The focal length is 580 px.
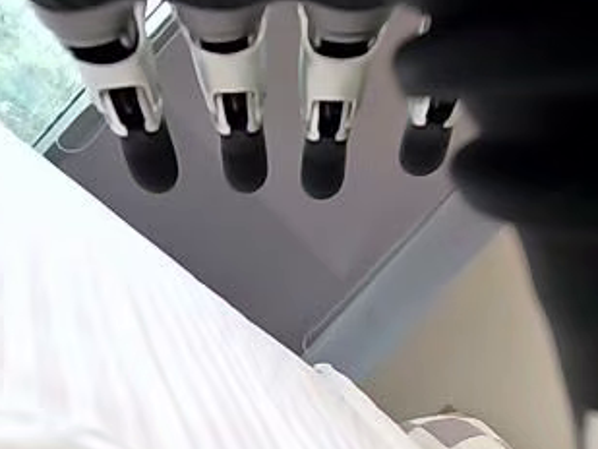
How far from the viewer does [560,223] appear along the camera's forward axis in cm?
6.0

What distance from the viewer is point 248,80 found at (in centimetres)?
16.0

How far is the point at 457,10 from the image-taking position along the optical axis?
6.1 centimetres

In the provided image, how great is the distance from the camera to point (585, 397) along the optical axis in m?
0.066

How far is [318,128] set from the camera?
171 mm

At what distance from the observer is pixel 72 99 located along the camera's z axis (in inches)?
68.32

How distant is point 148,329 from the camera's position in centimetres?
58.6

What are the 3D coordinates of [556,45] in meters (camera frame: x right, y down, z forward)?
(0.023, -0.016, 0.055)

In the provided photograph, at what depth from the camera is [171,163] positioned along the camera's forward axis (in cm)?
16.9

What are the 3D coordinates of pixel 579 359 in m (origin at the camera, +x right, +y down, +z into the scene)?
(0.031, 0.015, 0.065)

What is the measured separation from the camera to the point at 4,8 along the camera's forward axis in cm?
165.5

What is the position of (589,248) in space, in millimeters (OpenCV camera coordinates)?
(28, 3, 59)
